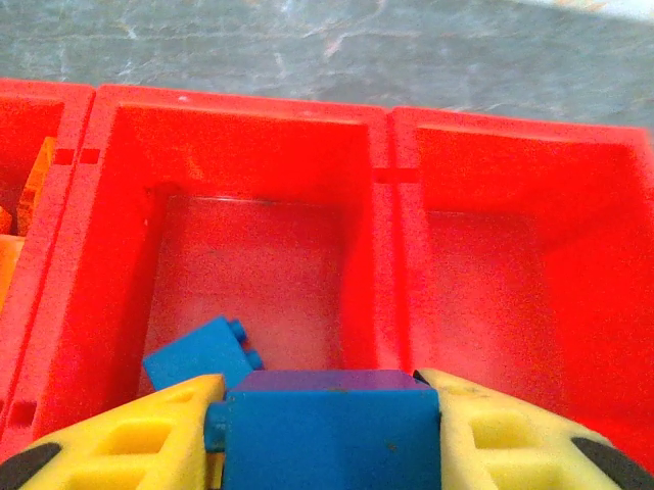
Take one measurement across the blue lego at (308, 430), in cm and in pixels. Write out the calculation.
Real size ≈ 4.4 cm
Opposite edges: (205, 430), (438, 430)
Size in pixels = 438 - 205 = 233 px
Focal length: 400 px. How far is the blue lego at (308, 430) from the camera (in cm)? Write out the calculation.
Depth = focal length · real size / size in pixels = 400 · 4.4 / 233 = 7.6 cm
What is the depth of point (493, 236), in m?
0.240
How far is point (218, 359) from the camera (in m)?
0.170
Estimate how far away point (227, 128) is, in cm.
17.2
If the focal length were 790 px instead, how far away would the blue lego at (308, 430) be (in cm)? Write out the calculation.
Depth = focal length · real size / size in pixels = 790 · 4.4 / 233 = 14.9 cm
